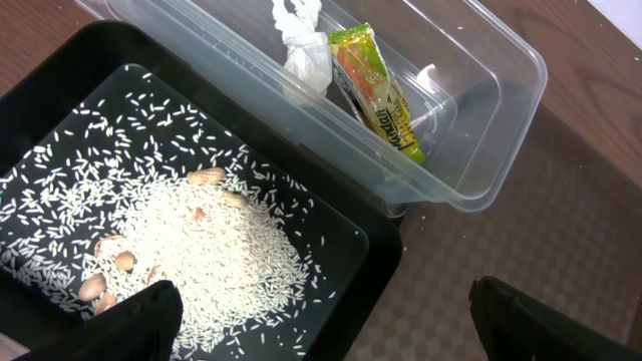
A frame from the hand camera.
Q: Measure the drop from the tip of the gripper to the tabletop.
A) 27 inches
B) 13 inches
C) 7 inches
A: C
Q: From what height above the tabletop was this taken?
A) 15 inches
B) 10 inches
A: B
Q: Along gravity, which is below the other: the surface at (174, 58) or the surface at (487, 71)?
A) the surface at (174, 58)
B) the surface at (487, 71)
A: A
